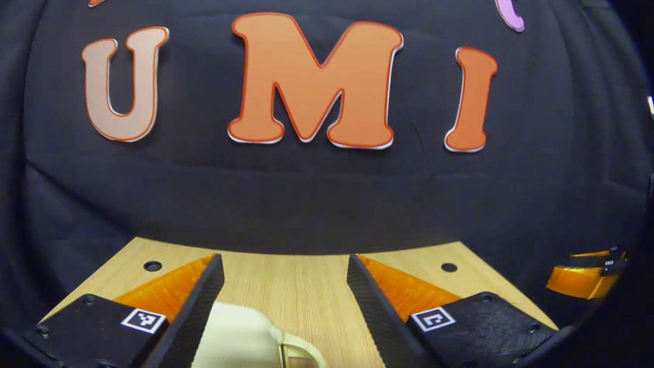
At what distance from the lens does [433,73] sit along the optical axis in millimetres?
476

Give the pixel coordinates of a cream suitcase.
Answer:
(239, 358)

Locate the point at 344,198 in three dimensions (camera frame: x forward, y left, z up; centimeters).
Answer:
(58.1, -4.1, -4.0)

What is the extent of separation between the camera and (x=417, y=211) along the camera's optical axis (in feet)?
2.07

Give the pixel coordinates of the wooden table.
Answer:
(293, 279)

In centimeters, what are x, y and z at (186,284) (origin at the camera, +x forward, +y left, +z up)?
(10.4, 6.8, -6.2)

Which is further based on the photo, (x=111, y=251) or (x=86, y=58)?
(x=111, y=251)

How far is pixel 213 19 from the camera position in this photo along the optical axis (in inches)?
13.80

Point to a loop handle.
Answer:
(305,365)

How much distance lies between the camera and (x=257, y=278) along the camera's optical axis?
0.65m

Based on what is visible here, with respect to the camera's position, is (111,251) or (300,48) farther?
(111,251)

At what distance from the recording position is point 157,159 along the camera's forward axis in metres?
0.47

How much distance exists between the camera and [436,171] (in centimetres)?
58.8

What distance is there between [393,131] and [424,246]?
16.65 inches

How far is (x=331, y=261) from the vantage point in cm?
76.9

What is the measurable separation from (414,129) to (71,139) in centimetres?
89.8

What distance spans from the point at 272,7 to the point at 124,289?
2.826ft

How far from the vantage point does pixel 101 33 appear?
296 millimetres

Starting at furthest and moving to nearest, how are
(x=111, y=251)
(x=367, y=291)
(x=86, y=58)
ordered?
(x=111, y=251)
(x=86, y=58)
(x=367, y=291)

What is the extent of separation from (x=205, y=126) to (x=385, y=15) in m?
0.47
